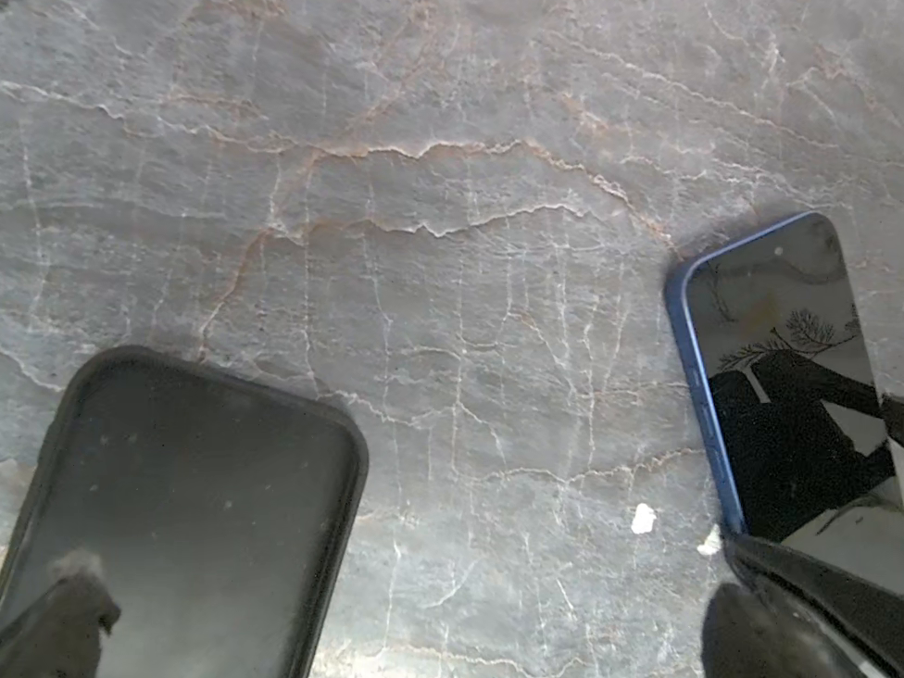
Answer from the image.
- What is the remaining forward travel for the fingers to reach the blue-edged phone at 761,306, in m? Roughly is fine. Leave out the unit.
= 0.11
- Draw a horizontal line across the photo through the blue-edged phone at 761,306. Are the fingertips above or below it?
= below
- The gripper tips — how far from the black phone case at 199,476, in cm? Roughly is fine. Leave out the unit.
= 7
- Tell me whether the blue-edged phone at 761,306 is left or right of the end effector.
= right
